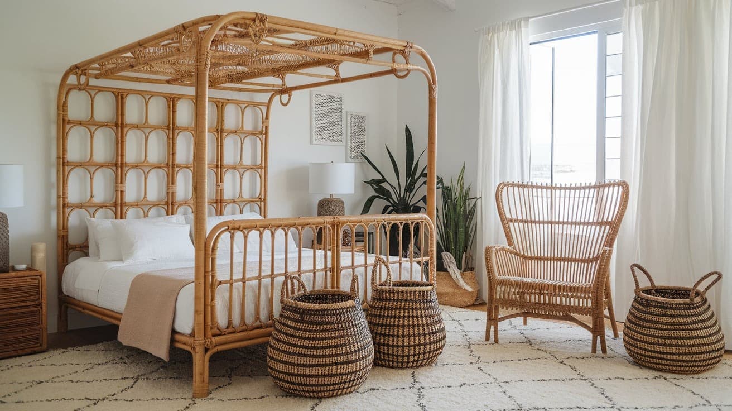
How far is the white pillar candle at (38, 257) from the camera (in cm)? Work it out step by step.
Endpoints: (41, 242), (41, 271)
Physical span: about 18.4 cm
Apparent span = 271 - 242 = 29 px
Focal length: about 630 px
Depth = focal length * physical span / apparent span = 630 * 18.4 / 29 = 399.7 cm
